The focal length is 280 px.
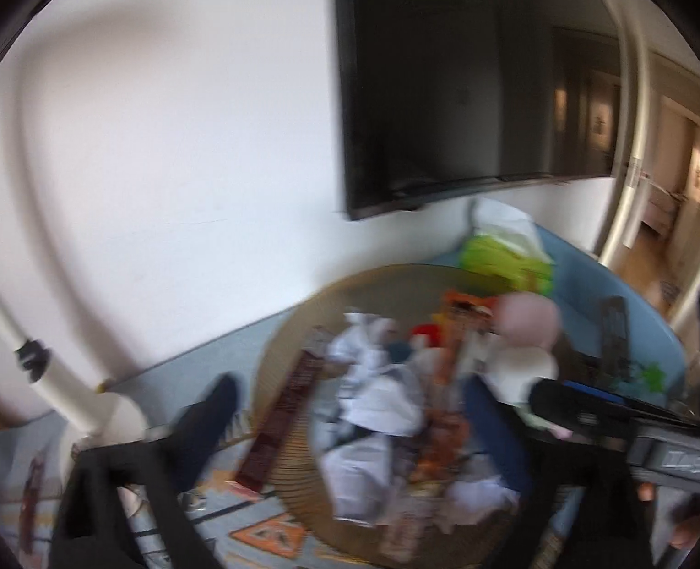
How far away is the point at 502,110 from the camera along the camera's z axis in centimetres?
22.0

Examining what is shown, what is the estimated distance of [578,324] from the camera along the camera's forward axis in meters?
0.348

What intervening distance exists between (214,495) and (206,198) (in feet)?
0.946

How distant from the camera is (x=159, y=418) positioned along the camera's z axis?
26.3 cm

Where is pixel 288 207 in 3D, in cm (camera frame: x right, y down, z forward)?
(-6.2, -7.9, 27.4)

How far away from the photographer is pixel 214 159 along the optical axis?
0.206 m

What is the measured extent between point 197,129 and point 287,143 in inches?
3.36

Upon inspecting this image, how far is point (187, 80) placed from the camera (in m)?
0.152

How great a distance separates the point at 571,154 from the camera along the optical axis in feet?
1.113

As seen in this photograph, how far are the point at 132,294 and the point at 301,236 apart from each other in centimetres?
19.5

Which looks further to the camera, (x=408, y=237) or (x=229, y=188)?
(x=408, y=237)

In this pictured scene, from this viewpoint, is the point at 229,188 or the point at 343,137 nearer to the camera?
the point at 343,137

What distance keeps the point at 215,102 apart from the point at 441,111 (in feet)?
0.606

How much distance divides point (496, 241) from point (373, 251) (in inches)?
7.28

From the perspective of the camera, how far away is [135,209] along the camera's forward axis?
0.186m

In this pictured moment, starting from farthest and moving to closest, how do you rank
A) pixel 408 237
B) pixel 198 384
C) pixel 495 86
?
pixel 408 237, pixel 198 384, pixel 495 86

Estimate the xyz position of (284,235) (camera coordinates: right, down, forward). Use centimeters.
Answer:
(-6.9, -5.2, 29.0)

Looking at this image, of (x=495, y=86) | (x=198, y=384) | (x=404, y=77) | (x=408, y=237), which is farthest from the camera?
(x=408, y=237)

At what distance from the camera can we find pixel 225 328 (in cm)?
31.1

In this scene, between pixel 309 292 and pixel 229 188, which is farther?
pixel 309 292

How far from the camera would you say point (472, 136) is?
22.0 centimetres

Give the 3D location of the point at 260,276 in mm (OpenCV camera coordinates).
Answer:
(-99, -10, 301)

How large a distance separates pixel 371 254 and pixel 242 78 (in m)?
0.263
